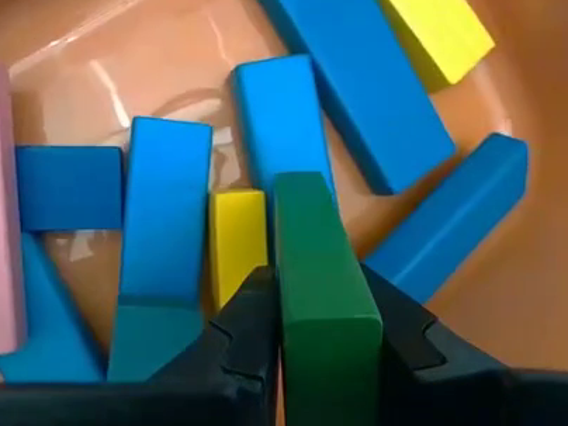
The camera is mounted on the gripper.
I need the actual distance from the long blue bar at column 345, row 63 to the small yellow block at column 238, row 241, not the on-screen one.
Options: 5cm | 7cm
7cm
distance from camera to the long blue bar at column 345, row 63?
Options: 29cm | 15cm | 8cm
15cm
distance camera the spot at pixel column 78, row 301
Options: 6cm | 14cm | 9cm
14cm
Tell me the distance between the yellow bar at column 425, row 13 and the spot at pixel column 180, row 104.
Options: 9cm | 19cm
9cm
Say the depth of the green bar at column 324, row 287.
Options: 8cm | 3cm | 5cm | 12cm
8cm
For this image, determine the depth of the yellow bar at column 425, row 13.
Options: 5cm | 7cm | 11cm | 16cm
16cm
